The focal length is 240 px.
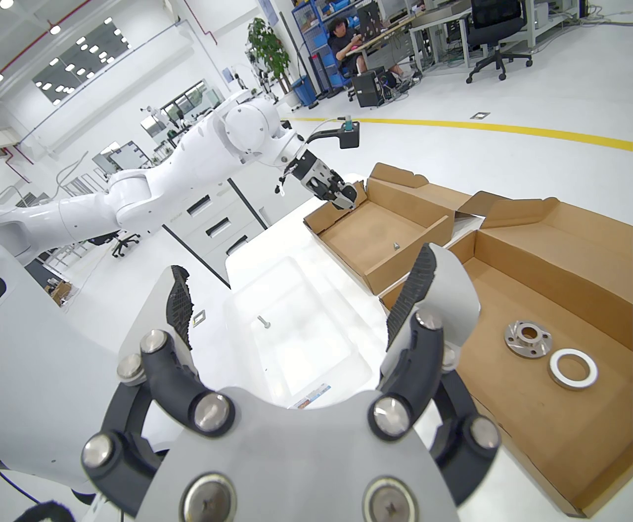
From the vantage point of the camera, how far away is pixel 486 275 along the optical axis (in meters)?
0.409

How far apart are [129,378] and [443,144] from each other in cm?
252.7

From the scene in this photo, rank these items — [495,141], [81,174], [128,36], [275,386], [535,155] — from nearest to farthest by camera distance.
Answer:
[275,386]
[535,155]
[495,141]
[128,36]
[81,174]

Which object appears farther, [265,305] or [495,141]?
[495,141]

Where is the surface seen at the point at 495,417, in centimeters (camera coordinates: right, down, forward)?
(24.7, 21.4, 27.6)

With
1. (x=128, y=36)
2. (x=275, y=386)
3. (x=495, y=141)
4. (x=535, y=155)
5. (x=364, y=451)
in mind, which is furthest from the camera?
(x=128, y=36)

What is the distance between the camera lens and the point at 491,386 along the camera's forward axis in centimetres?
30.1

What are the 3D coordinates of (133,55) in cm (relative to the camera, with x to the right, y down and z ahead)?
(-326.2, -378.0, 431.1)

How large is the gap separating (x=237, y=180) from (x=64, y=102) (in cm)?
594.9

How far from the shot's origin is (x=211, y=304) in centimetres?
198.4

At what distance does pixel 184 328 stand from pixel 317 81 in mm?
5549

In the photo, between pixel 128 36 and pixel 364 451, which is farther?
pixel 128 36

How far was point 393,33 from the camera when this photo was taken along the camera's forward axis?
10.812 ft

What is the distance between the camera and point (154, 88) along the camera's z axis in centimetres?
466.0

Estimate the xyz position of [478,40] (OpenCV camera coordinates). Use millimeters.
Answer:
(1933, -2307, 2335)

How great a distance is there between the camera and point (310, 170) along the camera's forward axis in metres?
0.456

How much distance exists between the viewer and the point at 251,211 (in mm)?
1216

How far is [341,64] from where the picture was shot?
3.840 m

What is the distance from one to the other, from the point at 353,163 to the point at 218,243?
6.071ft

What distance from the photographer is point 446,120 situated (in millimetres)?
2262

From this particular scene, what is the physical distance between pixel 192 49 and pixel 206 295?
523.8 centimetres

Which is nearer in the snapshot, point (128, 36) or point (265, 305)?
point (265, 305)

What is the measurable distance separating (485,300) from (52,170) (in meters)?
7.222
